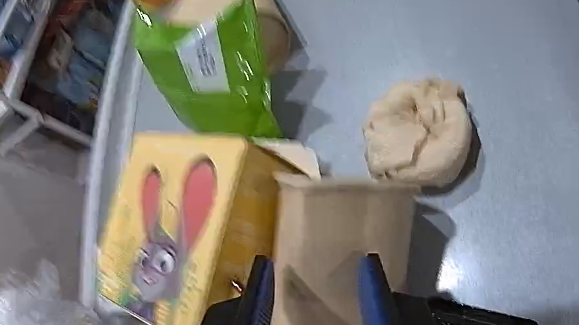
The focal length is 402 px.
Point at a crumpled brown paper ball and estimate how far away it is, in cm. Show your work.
Pixel: (418, 140)
Opposite edges: (363, 136), (474, 132)
Apparent size = √((474 - 363)² + (136 - 132)²) = 111 px
Real size ≈ 5.1 cm
Depth = focal length × real size / apparent size = 402 × 5.1 / 111 = 18.5 cm
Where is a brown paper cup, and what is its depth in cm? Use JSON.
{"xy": [337, 258], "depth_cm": 13.8}
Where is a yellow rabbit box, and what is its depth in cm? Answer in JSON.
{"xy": [171, 218], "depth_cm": 15.8}
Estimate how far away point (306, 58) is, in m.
0.256
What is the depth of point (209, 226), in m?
0.149
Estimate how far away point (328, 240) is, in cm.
13.8
